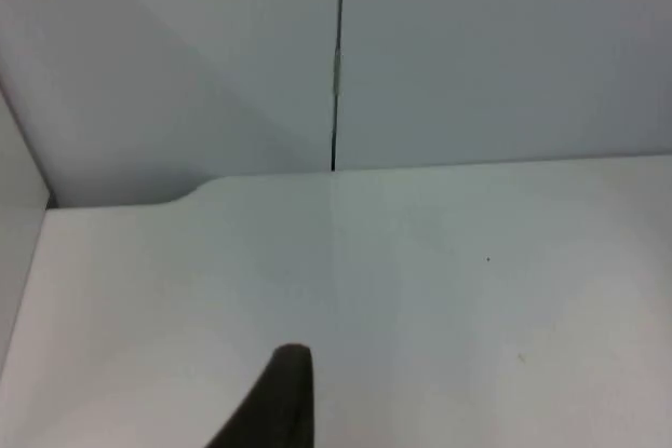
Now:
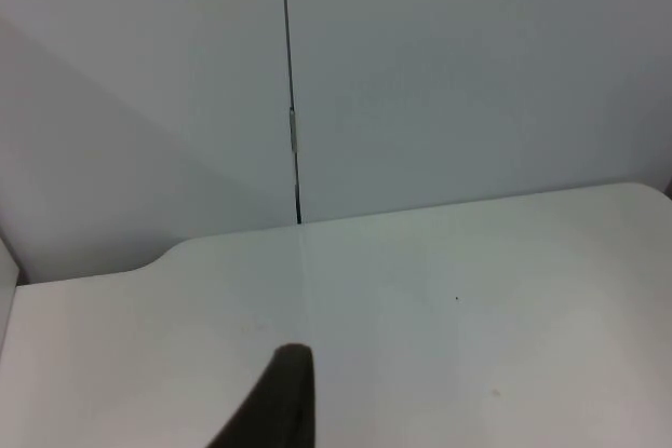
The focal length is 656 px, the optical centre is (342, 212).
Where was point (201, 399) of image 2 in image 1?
[223, 337]
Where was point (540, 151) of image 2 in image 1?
[589, 116]
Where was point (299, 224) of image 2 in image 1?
[333, 170]
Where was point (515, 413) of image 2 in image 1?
[538, 380]
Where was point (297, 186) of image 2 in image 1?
[334, 131]
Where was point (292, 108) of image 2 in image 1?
[337, 49]
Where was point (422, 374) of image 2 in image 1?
[446, 332]
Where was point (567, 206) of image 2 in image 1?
[610, 176]
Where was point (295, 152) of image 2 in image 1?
[335, 96]
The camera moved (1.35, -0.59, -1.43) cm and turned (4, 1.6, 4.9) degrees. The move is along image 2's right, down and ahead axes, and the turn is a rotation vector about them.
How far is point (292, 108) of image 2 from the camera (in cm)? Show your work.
In image 1: (337, 49)
Lens distortion: small
Corrected for the turn = (337, 49) rotated by (-4, -1.6, -4.9) degrees = (307, 98)
Shift in x = 307 − 292 = 15 px
Pixels from centre = 307 − 342 = -35 px
Depth = (focal length × move right − pixels from centre × move ahead) ÷ shift = (656 × 1.35 − (-35) × (-1.43)) ÷ 15 = (885.6 − 50.05) ÷ 15 = 835.55 ÷ 15 = 55.7 cm
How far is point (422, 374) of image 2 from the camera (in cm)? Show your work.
In image 1: (446, 332)
Lens distortion: small
Corrected for the turn = (446, 332) rotated by (-4, -1.6, -4.9) degrees = (441, 371)
Shift in x = 441 − 422 = 19 px
Pixels from centre = 441 − 342 = 99 px
Depth = (focal length × move right − pixels from centre × move ahead) ÷ shift = (656 × 1.35 − 99 × (-1.43)) ÷ 19 = (885.6 − (-141.57)) ÷ 19 = 1027.17 ÷ 19 = 54.1 cm
